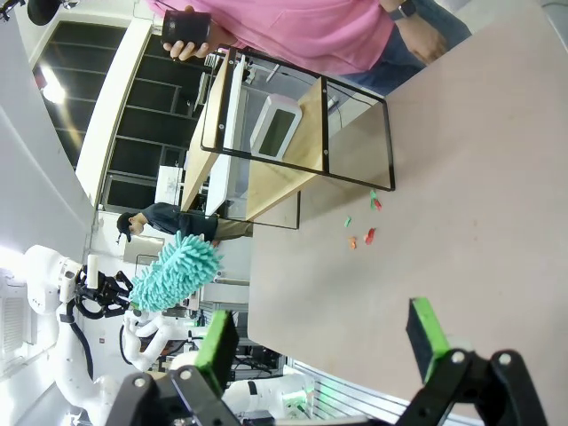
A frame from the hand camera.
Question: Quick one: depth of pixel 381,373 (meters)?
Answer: 0.512

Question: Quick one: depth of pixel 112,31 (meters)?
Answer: 4.434

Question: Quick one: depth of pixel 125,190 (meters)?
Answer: 4.504

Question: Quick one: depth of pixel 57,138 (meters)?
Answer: 2.695

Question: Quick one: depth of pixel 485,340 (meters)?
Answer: 0.348

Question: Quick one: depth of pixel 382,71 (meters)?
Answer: 0.723

